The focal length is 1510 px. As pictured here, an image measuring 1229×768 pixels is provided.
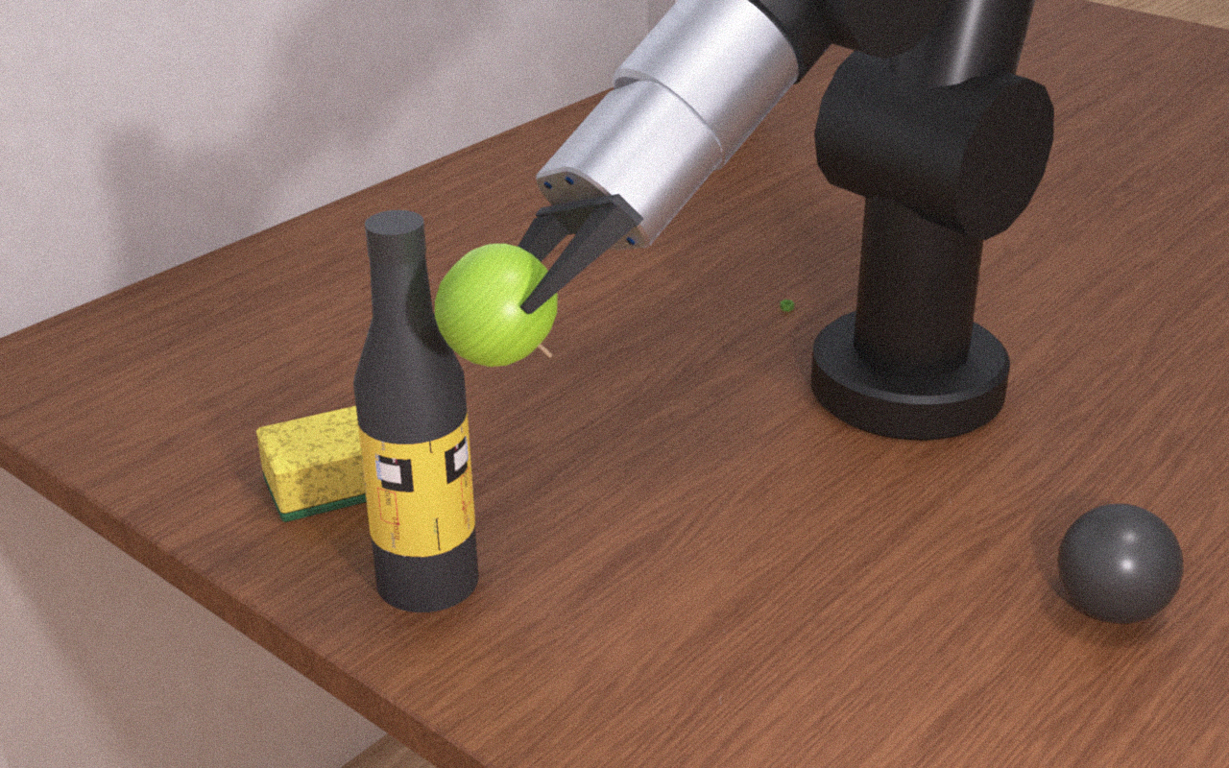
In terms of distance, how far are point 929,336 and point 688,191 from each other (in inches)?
12.04

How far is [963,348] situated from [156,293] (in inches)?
24.89

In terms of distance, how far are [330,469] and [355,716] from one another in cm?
76.4

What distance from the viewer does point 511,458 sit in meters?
1.00

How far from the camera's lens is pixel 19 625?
1.25m

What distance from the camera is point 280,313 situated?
117.7cm

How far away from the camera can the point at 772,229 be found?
4.258 feet

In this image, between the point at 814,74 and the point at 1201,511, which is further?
the point at 814,74

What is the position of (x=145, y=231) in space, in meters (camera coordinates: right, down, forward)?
(-0.377, -0.122, 1.216)

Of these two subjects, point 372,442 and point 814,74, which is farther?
point 814,74

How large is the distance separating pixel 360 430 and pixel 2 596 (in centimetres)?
56.3

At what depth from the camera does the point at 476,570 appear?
88.3cm

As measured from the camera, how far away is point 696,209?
1.33 meters

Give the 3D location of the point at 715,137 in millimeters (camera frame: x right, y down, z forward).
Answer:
(50, -123, 753)

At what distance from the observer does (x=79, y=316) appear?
1.18 meters

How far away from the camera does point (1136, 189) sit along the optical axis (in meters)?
1.36

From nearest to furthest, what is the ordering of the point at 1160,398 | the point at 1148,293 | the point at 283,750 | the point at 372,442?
the point at 372,442 → the point at 1160,398 → the point at 1148,293 → the point at 283,750
